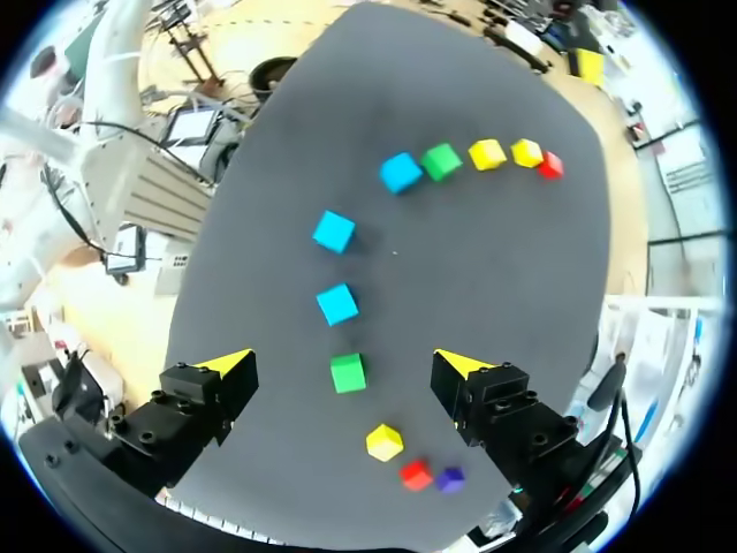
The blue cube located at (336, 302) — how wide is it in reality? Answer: About 3.0 centimeters.
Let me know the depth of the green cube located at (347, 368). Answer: About 22.2 centimeters.
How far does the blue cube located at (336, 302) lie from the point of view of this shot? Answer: About 22.3 centimeters.
